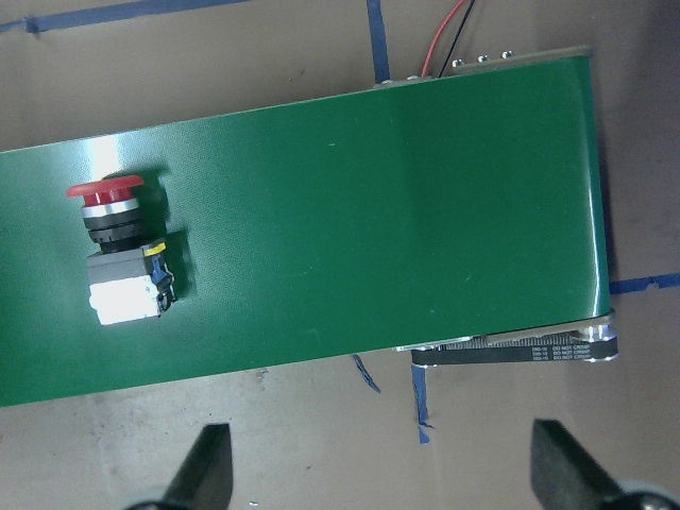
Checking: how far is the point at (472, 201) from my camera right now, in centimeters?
28.5 centimeters
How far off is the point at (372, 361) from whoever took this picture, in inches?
14.6 inches
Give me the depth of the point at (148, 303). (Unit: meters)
0.273 meters
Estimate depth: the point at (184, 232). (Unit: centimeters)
28.9 centimeters
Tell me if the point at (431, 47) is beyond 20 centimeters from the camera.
yes
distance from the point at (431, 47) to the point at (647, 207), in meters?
0.193 meters
